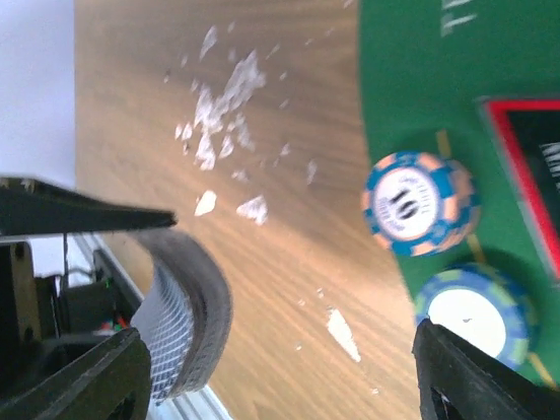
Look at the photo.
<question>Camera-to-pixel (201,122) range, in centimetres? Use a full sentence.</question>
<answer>The distance between the camera and pixel (201,122) comes out to 30.7 centimetres.</answer>
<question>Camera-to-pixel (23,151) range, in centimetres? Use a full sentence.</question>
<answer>The distance between the camera and pixel (23,151) comes out to 63.1 centimetres.</answer>
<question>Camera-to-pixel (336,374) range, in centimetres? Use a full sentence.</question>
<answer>The distance between the camera and pixel (336,374) comes out to 21.4 centimetres.</answer>
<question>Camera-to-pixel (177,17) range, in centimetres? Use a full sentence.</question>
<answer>The distance between the camera and pixel (177,17) comes out to 32.5 centimetres.</answer>
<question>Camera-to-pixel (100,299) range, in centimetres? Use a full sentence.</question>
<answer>The distance between the camera and pixel (100,299) comes out to 47.2 centimetres.</answer>
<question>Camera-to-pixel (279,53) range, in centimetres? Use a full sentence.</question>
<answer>The distance between the camera and pixel (279,53) comes out to 22.8 centimetres.</answer>
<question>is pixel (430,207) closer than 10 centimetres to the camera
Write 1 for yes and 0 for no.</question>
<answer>0</answer>
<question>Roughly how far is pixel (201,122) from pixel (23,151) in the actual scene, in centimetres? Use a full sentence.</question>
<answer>Taking depth into account, pixel (201,122) and pixel (23,151) are 47.7 centimetres apart.</answer>
